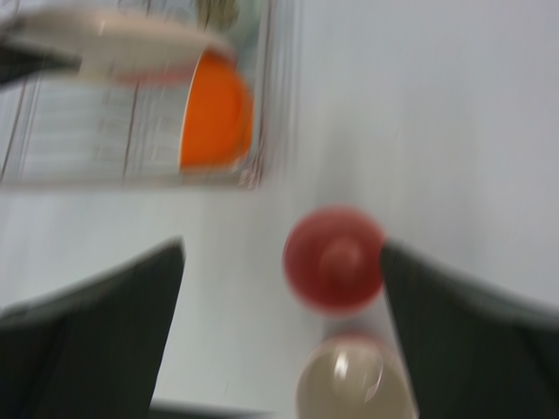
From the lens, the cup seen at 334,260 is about 0.346 meters away.
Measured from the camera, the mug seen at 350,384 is 0.311 meters away.
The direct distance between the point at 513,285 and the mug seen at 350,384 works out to 0.174 meters.
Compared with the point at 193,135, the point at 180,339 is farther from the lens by 0.094 meters.
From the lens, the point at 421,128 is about 0.353 meters away.
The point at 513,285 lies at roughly 0.305 meters from the camera.
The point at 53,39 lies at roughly 0.237 meters from the camera.
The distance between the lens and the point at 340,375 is 0.314 meters.
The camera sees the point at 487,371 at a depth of 0.071 meters.
